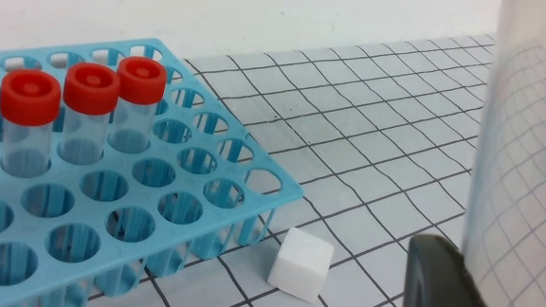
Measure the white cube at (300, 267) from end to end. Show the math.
Physical span: about 4.1 cm
Edges: (290, 293), (314, 236)
Apparent span = sqrt((314 - 290)^2 + (293 - 236)^2) = 62 px
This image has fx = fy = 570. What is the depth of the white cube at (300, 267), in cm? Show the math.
Depth = focal length * physical span / apparent span = 570 * 4.1 / 62 = 37.7 cm
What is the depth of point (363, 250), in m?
0.44
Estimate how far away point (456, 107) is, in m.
0.71
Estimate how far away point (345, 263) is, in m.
0.42
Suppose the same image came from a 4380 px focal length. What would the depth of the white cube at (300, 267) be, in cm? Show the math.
Depth = focal length * physical span / apparent span = 4380 * 4.1 / 62 = 289.6 cm
